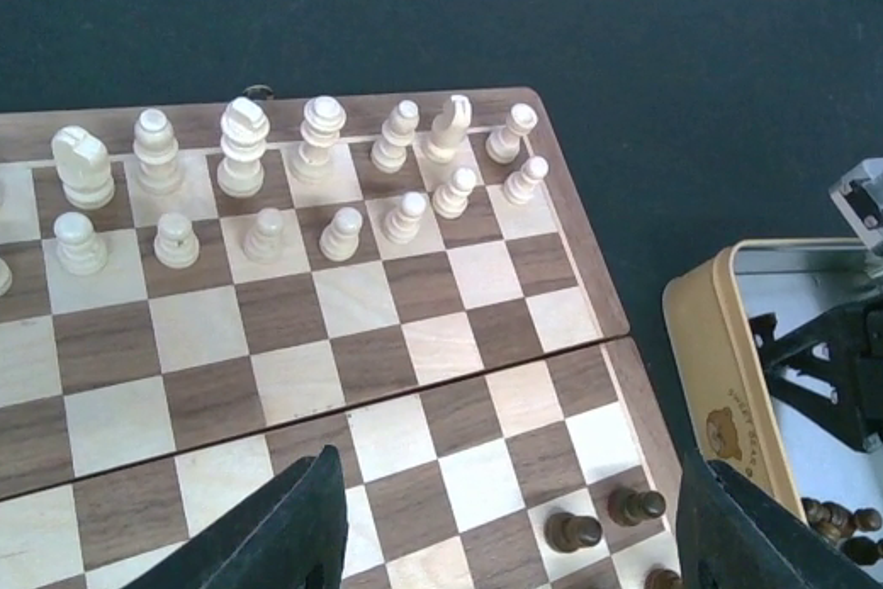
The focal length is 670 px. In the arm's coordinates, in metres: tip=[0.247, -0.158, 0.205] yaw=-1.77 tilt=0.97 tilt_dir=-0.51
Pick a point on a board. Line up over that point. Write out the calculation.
Board: at (452, 566)
Spot straight below the gripper: (319, 550)
Offset right in the picture ~ 0.051 m
Offset up in the picture ~ -0.004 m
Picture right, in the arm's axes = (cos(yaw), sin(yaw)) = (cos(-1.77), sin(-1.77)) = (-0.198, -0.980)
Picture up, in the arm's axes = (-sin(yaw), cos(yaw)) = (0.980, -0.198)
Move = offset right * picture right + offset up * picture up = 0.051 * (-0.198, -0.980) + (-0.004) * (0.980, -0.198) = (-0.014, -0.049) m
Goal = tip + move = (0.247, -0.158) + (-0.014, -0.049) = (0.233, -0.207) m
Length of the move = sqrt((-0.014)**2 + (-0.049)**2) = 0.051 m
Lined up before moving (within 0.02 m)? 0.051 >= 0.02, so no
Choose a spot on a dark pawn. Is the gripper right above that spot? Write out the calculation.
Dark pawn: at (630, 506)
Spot straight below the gripper: (319, 550)
Offset right in the picture ~ 0.123 m
Offset up in the picture ~ 0.021 m
Picture right, in the arm's axes = (cos(yaw), sin(yaw)) = (cos(-1.77), sin(-1.77)) = (-0.198, -0.980)
Picture up, in the arm's axes = (-sin(yaw), cos(yaw)) = (0.980, -0.198)
Move = offset right * picture right + offset up * picture up = 0.123 * (-0.198, -0.980) + 0.021 * (0.980, -0.198) = (-0.004, -0.125) m
Goal = tip + move = (0.247, -0.158) + (-0.004, -0.125) = (0.243, -0.283) m
Length of the move = sqrt((-0.004)**2 + (-0.125)**2) = 0.125 m
Lined up (within 0.02 m)? 0.125 >= 0.02, so no
